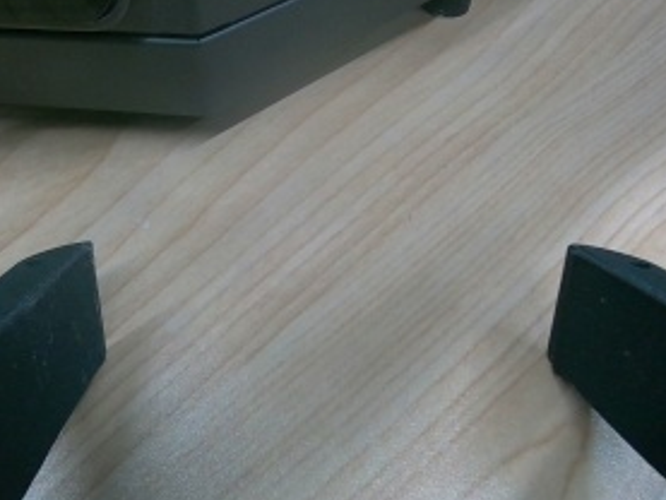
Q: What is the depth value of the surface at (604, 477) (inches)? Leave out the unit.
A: 3
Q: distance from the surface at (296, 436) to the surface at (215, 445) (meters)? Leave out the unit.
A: 0.01
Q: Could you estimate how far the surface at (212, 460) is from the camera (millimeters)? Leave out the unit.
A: 71
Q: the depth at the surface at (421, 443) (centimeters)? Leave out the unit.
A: 7
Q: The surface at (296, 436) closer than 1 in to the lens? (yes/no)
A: No.
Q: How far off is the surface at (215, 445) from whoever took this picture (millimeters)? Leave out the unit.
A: 72
